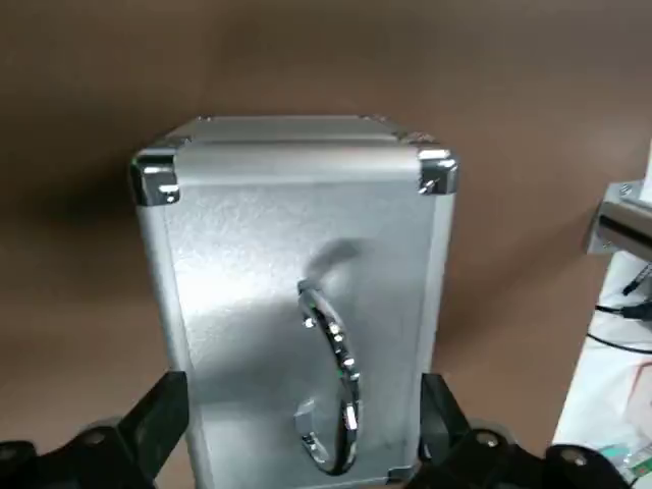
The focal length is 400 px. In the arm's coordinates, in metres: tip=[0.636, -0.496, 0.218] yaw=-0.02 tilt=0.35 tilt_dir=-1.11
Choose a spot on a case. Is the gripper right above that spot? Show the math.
Case: pixel (266, 306)
Spot straight below the gripper: (294, 299)
Offset right in the image ≈ -0.015 m
Offset up in the image ≈ -0.002 m
Image right, in the arm's axes = (cos(yaw), sin(yaw)) = (cos(-0.02), sin(-0.02)) = (1.000, -0.020)
Image up, in the arm's axes = (-sin(yaw), cos(yaw)) = (0.020, 1.000)
Move = offset right × image right + offset up × image up = -0.015 × (1.000, -0.020) + (-0.002) × (0.020, 1.000) = (-0.015, -0.002) m
Goal = tip + move = (0.636, -0.496) + (-0.015, -0.002) = (0.621, -0.498) m
Distance to move = √((-0.015)² + (-0.002)²) = 0.015 m
Lined up (within 0.02 m)? 0.015 < 0.02, so yes
